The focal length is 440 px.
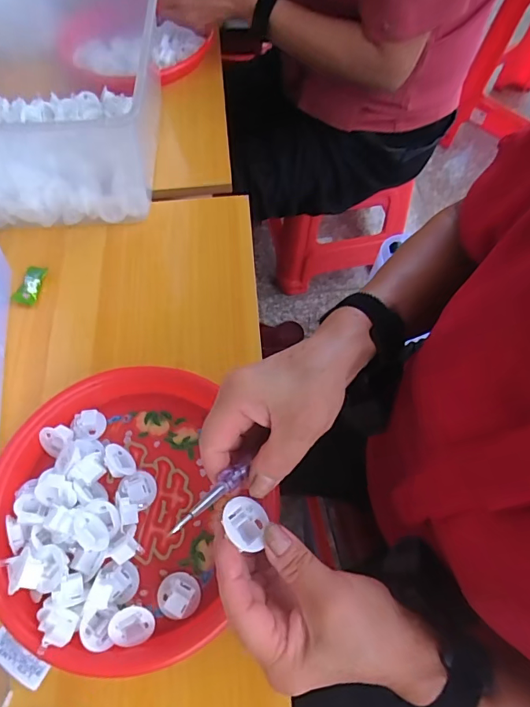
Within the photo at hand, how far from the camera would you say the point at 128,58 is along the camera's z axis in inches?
25.38

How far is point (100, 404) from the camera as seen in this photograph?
0.414 meters

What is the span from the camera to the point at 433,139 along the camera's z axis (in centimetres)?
79.4

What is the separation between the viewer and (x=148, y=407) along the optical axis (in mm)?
415

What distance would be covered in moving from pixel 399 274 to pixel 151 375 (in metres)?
0.234

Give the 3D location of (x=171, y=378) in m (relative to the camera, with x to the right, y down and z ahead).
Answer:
(-0.088, 0.024, 0.407)

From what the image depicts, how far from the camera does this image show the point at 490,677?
0.819ft

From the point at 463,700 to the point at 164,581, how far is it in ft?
0.706

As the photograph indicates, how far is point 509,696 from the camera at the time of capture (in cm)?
24.2

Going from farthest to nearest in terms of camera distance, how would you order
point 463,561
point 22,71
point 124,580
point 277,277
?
point 277,277
point 22,71
point 124,580
point 463,561

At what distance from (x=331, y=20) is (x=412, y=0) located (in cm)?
10.5

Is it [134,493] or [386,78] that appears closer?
[134,493]

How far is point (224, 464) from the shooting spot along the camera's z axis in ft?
0.893

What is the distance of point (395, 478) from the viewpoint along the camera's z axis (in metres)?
0.327

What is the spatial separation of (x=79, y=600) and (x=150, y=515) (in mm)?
82

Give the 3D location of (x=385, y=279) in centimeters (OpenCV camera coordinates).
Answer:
(9.3, -5.7, 35.1)

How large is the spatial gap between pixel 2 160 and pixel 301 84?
51.3cm

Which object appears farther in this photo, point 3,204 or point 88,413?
point 3,204

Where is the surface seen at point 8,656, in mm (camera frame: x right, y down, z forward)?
(-195, 231, 316)

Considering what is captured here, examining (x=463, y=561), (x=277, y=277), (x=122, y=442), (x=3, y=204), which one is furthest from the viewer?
(x=277, y=277)

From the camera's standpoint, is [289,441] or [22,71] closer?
[289,441]

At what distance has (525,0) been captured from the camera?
1.123 m

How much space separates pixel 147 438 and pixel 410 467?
231 millimetres
